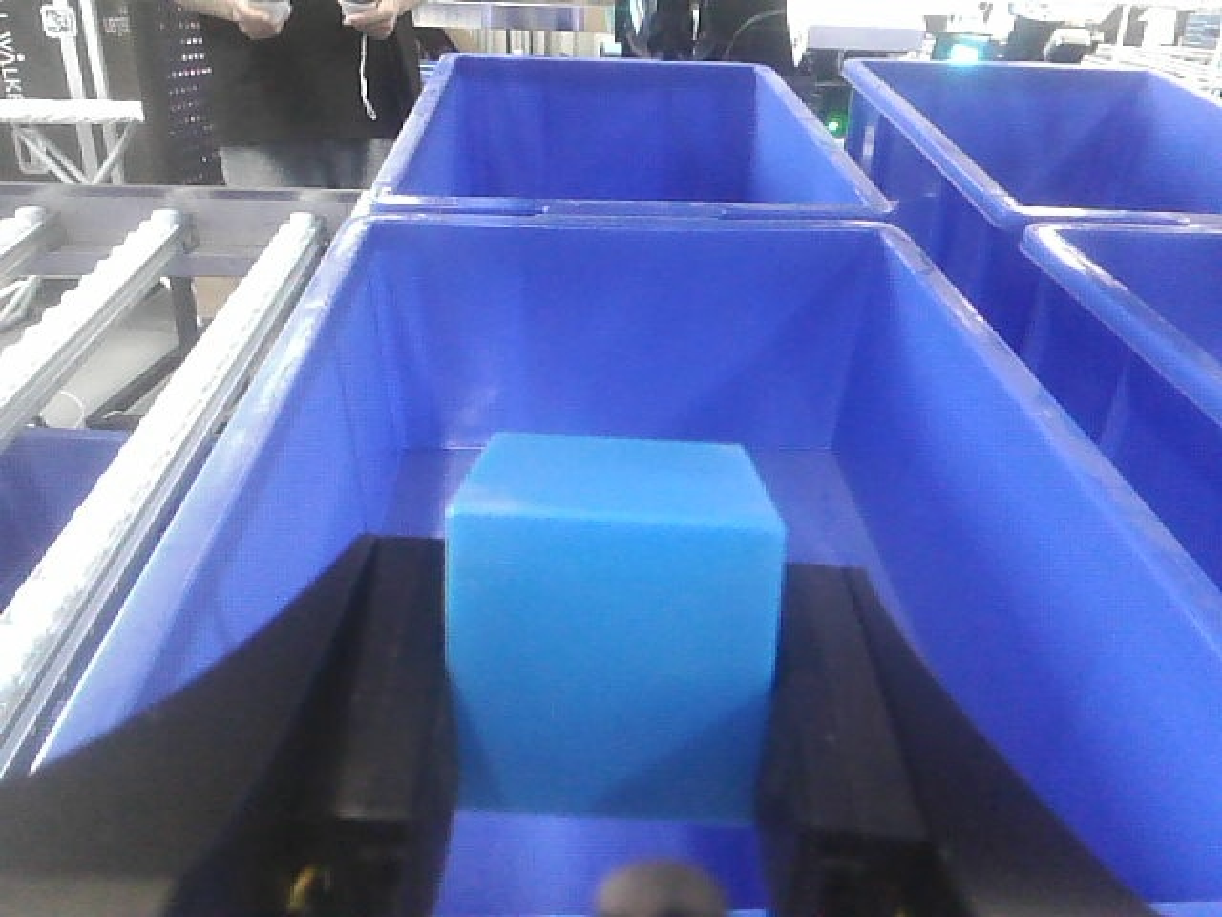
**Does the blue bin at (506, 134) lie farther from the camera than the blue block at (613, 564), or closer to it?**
farther

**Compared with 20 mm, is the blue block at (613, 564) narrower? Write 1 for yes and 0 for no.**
0

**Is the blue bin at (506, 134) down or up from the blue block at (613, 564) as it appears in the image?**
up

